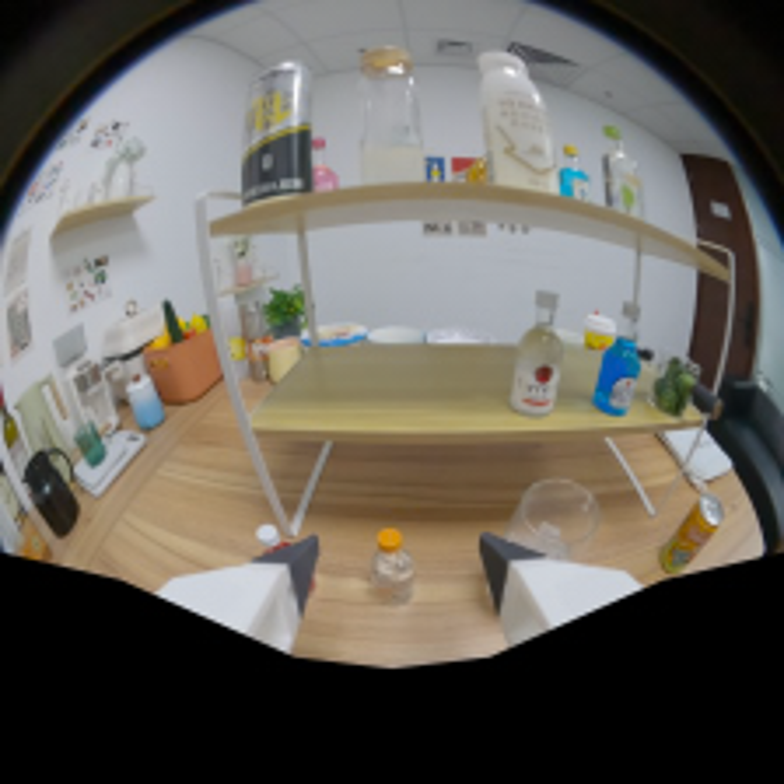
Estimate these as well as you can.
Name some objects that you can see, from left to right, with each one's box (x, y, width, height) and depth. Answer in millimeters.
1. blue bottle: [126, 374, 38, 56], 504 mm
2. orange basket: [144, 329, 76, 73], 572 mm
3. two-tier wooden shelf: [196, 182, 536, 354], 290 mm
4. green potted plant: [262, 284, 42, 56], 1323 mm
5. small bottle with orange cap: [371, 528, 42, 78], 211 mm
6. clear liquor bottle: [511, 290, 53, 126], 208 mm
7. blue bottle: [560, 144, 28, 56], 211 mm
8. blue bottle: [592, 301, 48, 115], 201 mm

